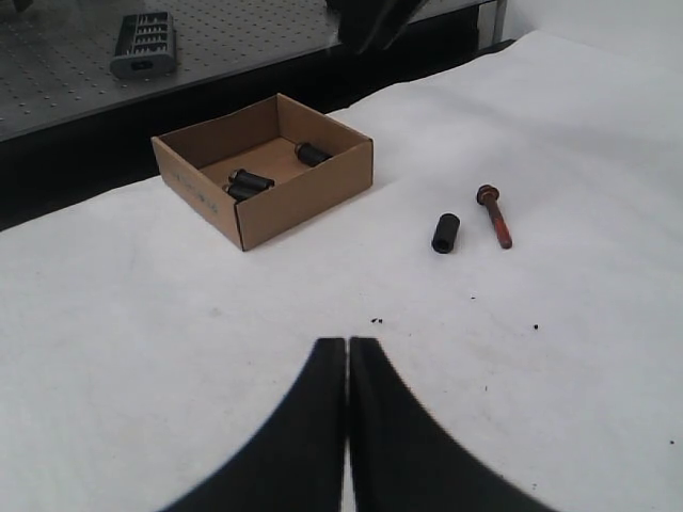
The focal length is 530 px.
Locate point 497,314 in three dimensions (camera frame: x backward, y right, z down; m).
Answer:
(-0.367, 0.108, 0.056)

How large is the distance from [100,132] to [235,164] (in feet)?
0.450

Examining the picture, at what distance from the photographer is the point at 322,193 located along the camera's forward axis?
457mm

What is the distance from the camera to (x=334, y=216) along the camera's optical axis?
1.527 ft

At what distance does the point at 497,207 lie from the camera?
1.488ft

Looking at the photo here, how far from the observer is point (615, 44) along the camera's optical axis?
0.718 metres

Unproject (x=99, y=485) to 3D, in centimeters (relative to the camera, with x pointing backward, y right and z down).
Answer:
(-28.2, -12.8, 13.4)

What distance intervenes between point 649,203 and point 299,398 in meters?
0.465

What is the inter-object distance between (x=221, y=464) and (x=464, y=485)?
0.843 ft

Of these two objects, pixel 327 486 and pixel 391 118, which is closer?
pixel 327 486

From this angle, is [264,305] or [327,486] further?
[264,305]

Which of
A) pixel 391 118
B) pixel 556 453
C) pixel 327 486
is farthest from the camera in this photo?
pixel 391 118

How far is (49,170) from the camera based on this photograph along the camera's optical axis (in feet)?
1.709

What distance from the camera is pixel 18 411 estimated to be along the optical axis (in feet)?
1.051

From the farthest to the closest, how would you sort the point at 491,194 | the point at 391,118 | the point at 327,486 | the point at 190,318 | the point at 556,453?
the point at 391,118 > the point at 491,194 > the point at 190,318 > the point at 556,453 > the point at 327,486

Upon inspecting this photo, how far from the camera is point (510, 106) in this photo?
62.6cm

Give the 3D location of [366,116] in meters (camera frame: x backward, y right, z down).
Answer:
(-0.619, 0.029, -0.138)

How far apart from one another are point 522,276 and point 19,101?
521 millimetres

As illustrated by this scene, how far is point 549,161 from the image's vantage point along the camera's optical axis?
0.524 meters

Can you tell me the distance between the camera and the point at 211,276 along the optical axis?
0.409m

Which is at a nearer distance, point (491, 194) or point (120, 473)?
point (120, 473)

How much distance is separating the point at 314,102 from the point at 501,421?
19.37 inches

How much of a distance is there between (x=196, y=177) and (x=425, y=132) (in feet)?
0.863
